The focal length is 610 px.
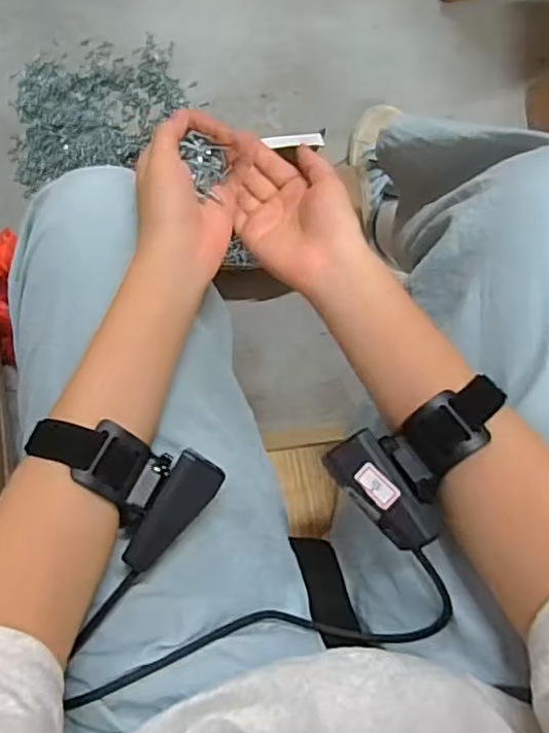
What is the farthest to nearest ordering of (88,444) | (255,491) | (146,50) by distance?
(146,50) > (255,491) > (88,444)

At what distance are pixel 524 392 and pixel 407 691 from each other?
181 millimetres

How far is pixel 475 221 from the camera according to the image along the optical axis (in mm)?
429

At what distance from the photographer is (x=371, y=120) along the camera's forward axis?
34.58 inches

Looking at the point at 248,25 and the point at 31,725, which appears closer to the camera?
the point at 31,725

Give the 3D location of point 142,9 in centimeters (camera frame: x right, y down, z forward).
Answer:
(-20.5, -56.1, 87.7)

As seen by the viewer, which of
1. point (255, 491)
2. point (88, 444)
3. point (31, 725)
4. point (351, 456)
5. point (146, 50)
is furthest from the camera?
point (146, 50)

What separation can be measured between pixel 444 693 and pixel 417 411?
142mm

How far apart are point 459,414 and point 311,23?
2.450 feet

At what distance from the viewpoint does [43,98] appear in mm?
852

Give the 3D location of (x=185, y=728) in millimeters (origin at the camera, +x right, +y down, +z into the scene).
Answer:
(-52, 195, 367)

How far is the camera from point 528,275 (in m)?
0.402

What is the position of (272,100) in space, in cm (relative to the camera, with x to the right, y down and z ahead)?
(-0.3, -41.2, 90.6)

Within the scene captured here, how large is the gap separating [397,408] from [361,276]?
85 mm

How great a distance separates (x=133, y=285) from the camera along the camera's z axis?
0.360 meters

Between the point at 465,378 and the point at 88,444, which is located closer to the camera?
the point at 88,444

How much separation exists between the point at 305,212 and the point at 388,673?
11.02 inches

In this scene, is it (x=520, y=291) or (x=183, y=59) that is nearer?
(x=520, y=291)

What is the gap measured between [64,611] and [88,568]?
24mm

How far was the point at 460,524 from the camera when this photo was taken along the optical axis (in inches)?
15.06

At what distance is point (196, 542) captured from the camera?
397 mm

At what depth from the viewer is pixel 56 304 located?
38.3cm

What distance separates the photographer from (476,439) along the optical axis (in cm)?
37.1
